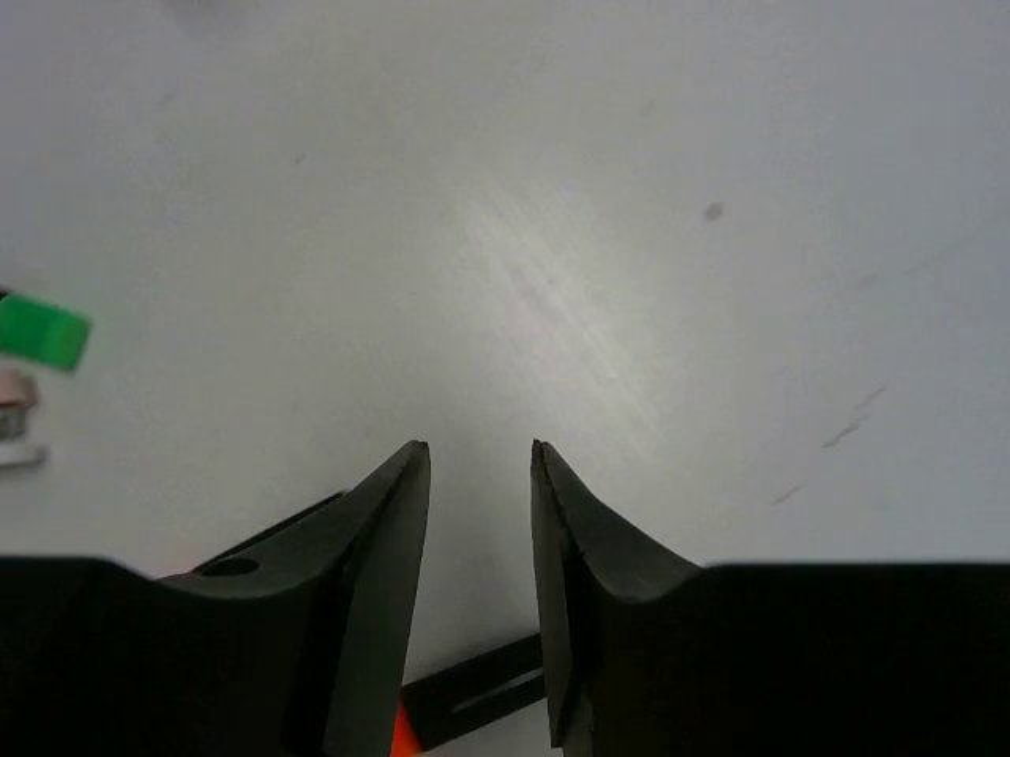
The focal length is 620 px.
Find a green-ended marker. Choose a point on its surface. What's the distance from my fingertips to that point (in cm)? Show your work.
Where the fingertips would meet: at (479, 456), depth ≈ 14.9 cm
Green-ended marker: at (40, 331), depth ≈ 26.6 cm
Forward = object depth - fingertip depth = 26.6 - 14.9 = 11.7 cm
Right of the fingertips ≈ -19.6 cm
Down from the fingertips ≈ -4.1 cm
Total distance = sqrt(forward^2 + right^2 + down^2) = sqrt(11.7^2 + (-19.6)^2 + (-4.1)^2) = 23.2 cm
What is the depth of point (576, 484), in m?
0.116
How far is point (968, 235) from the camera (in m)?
0.282
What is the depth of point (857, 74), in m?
0.287
